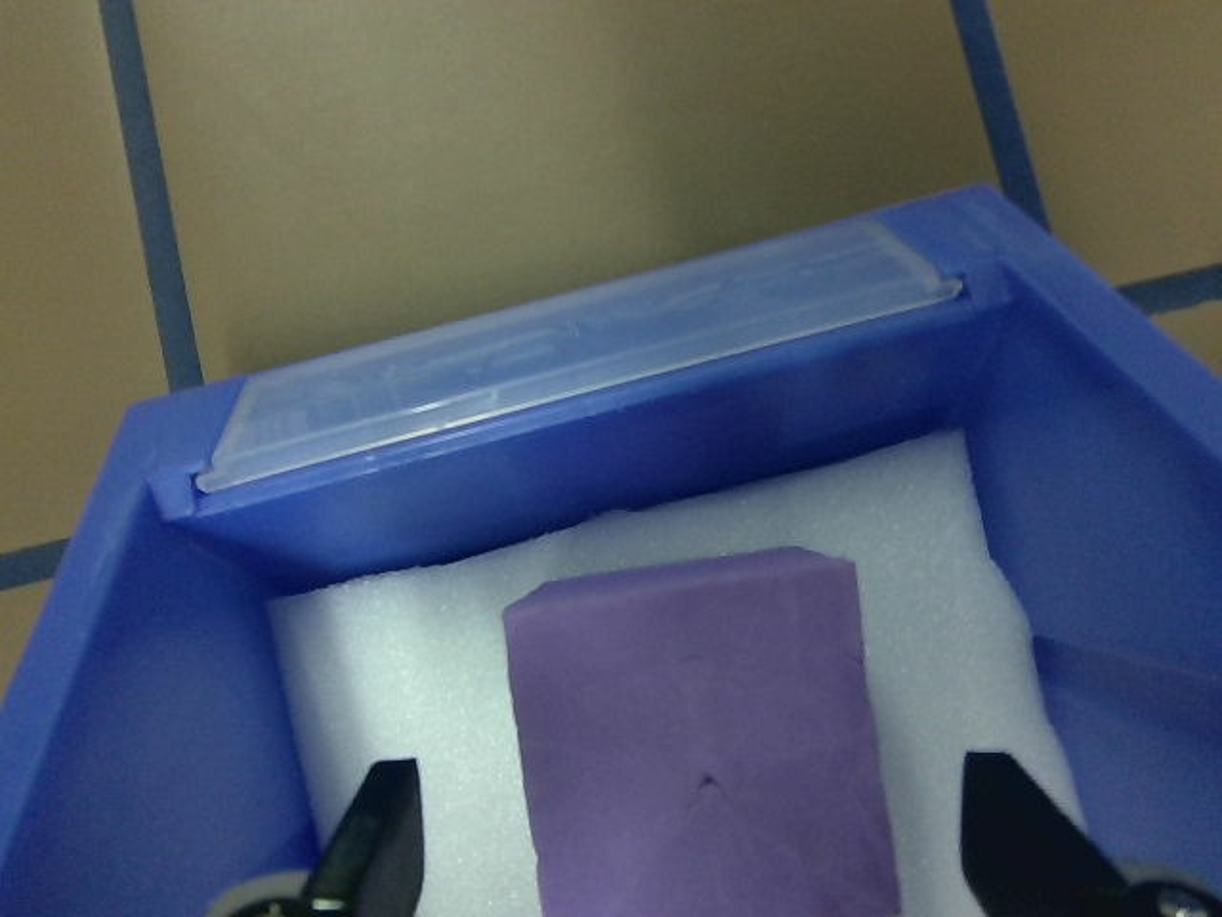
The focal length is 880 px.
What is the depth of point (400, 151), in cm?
25.4
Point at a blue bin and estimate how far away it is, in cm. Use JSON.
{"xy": [573, 459], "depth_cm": 18.9}
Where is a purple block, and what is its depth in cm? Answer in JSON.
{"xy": [697, 728], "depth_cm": 14.4}
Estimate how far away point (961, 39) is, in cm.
25.1
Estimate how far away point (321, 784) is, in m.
0.20
